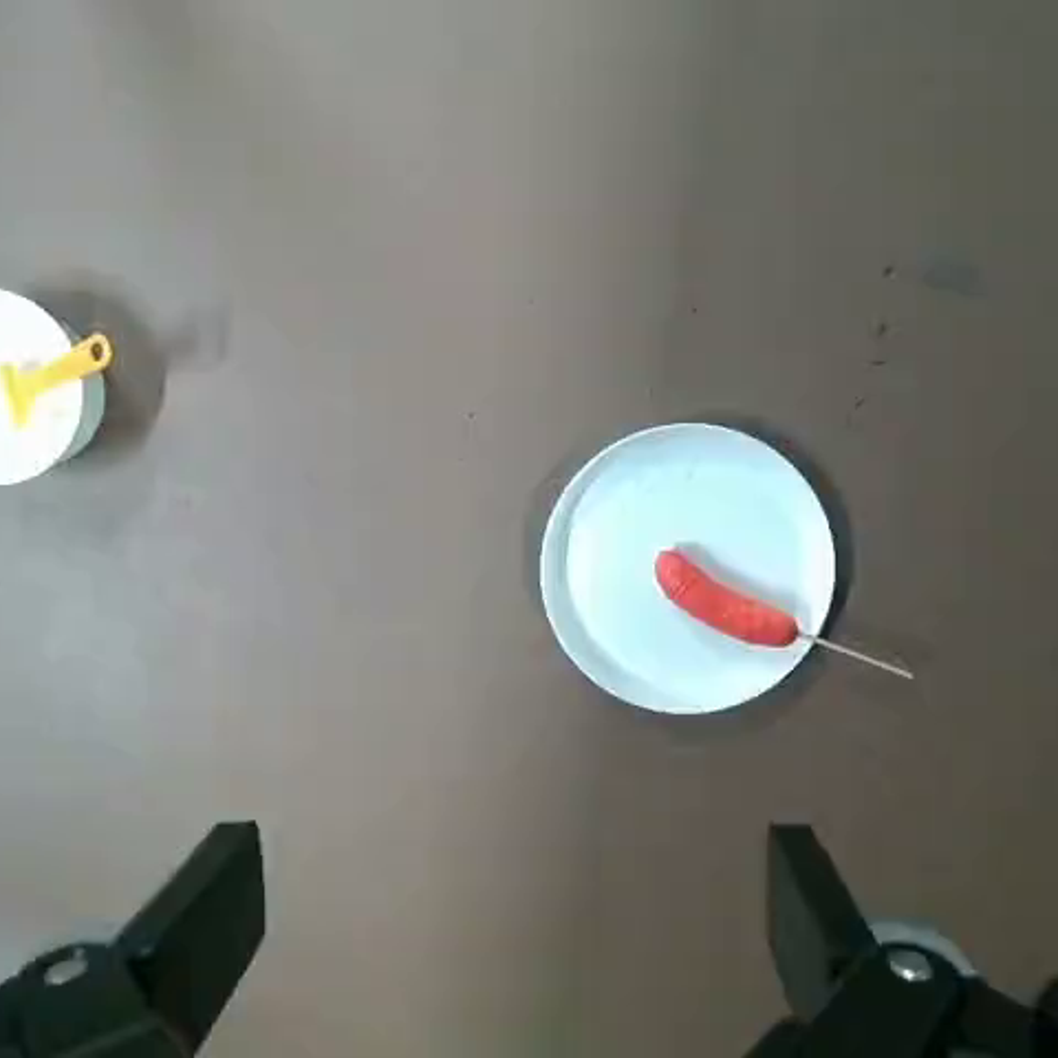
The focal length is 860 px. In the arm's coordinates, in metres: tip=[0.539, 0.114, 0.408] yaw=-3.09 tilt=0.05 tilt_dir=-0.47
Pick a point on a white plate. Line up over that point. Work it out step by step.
White plate: pixel (699, 486)
Spot straight below the gripper: (583, 561)
Gap right in the picture ~ 0.074 m
Gap up in the picture ~ 0.047 m
Picture right, in the arm's axes = (cos(yaw), sin(yaw)) = (cos(-3.09), sin(-3.09)) = (-0.999, -0.052)
Picture up, in the arm's axes = (-sin(yaw), cos(yaw)) = (0.052, -0.999)
Move = gap right * picture right + gap up * picture up = 0.074 * (-0.999, -0.052) + 0.047 * (0.052, -0.999) = (-0.071, -0.051) m
New position = tip + move = (0.539, 0.114) + (-0.071, -0.051) = (0.468, 0.063) m
Distance to move = sqrt((-0.071)**2 + (-0.051)**2) = 0.087 m
Lined up before the move (within 0.02 m)? 0.087 >= 0.02, so no
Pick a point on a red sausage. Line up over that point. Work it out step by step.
Red sausage: pixel (724, 607)
Spot straight below the gripper: (583, 561)
Gap right in the picture ~ 0.087 m
Gap up in the picture ~ -0.027 m
Picture right, in the arm's axes = (cos(yaw), sin(yaw)) = (cos(-3.09), sin(-3.09)) = (-0.999, -0.052)
Picture up, in the arm's axes = (-sin(yaw), cos(yaw)) = (0.052, -0.999)
Move = gap right * picture right + gap up * picture up = 0.087 * (-0.999, -0.052) + (-0.027) * (0.052, -0.999) = (-0.088, 0.022) m
New position = tip + move = (0.539, 0.114) + (-0.088, 0.022) = (0.451, 0.136) m
Distance to move = sqrt((-0.088)**2 + 0.022**2) = 0.091 m
Lined up before the move (within 0.02 m)? 0.091 >= 0.02, so no
